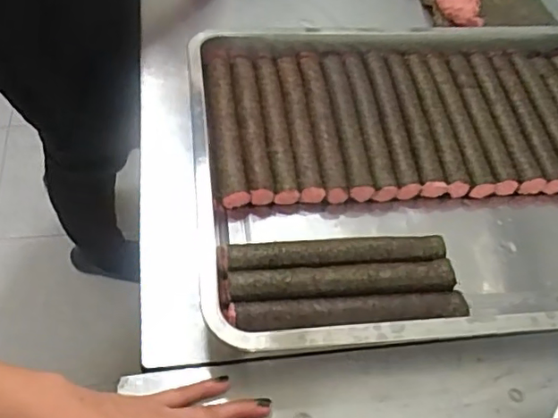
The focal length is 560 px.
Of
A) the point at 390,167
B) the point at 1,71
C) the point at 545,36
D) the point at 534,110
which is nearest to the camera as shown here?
the point at 390,167

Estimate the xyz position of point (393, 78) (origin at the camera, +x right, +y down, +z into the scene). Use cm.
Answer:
(13.0, -14.8, 63.5)

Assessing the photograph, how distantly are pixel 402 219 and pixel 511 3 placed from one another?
1.327ft

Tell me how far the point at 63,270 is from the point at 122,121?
579mm

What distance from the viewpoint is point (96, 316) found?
122.5 centimetres

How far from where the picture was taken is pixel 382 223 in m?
0.585

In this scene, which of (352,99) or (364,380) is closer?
(364,380)

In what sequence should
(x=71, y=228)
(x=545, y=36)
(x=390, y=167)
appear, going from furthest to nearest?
(x=71, y=228) → (x=545, y=36) → (x=390, y=167)

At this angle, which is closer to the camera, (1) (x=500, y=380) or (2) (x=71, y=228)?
(1) (x=500, y=380)

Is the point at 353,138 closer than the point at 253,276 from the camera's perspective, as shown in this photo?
No

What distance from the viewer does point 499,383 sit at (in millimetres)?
469

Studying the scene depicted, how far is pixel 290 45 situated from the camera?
0.650 m

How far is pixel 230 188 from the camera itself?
528 millimetres

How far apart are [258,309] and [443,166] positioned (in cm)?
24.7

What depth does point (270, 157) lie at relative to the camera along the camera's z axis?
1.809 feet

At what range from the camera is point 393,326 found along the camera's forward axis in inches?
17.25

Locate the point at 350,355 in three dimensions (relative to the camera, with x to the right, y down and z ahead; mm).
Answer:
(59, 123, 476)

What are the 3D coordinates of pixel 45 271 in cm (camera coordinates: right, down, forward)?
(-55.1, 14.8, 131.4)

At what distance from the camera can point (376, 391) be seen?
0.453 meters

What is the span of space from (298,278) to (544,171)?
0.945 feet

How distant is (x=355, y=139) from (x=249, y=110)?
114 mm

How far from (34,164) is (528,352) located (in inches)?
50.97

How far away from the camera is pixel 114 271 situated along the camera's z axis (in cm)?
130.1
